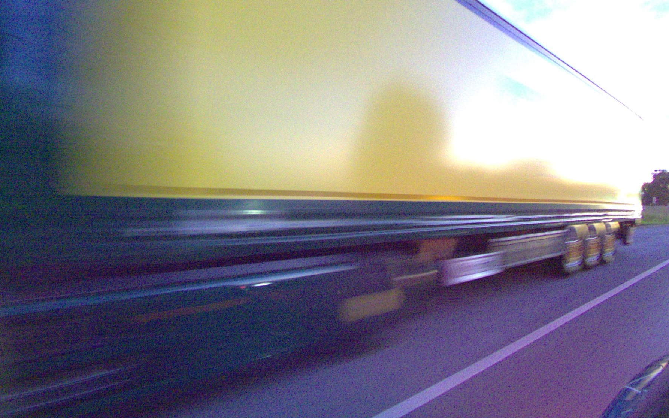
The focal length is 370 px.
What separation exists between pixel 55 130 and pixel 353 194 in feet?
6.90

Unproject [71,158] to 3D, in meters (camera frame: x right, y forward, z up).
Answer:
(-1.46, 2.07, 0.27)

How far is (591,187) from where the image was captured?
303 inches

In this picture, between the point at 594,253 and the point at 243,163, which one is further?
the point at 594,253

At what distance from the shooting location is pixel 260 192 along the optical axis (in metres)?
2.71

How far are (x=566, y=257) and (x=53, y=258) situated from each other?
819 cm

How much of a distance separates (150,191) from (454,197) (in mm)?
3282

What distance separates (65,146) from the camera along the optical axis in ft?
6.70

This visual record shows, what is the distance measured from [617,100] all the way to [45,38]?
10827 mm

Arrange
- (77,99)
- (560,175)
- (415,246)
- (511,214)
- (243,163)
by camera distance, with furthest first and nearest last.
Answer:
1. (560,175)
2. (511,214)
3. (415,246)
4. (243,163)
5. (77,99)

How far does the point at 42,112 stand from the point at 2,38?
0.37 meters

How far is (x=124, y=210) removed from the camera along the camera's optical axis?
7.37 ft

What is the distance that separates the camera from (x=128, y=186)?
225 centimetres

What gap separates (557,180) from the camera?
6507 mm

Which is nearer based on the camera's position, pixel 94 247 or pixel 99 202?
pixel 99 202

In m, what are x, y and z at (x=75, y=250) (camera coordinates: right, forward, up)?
(-1.44, 2.09, -0.22)

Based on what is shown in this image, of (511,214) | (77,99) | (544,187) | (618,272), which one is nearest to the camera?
(77,99)

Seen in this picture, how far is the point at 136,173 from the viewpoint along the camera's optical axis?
2226 millimetres

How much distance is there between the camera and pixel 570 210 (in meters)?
7.02

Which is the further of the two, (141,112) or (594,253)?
(594,253)

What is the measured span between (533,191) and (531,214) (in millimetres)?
367

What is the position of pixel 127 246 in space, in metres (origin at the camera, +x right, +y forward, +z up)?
(-1.23, 2.23, -0.21)

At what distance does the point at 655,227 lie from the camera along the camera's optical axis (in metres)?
22.1
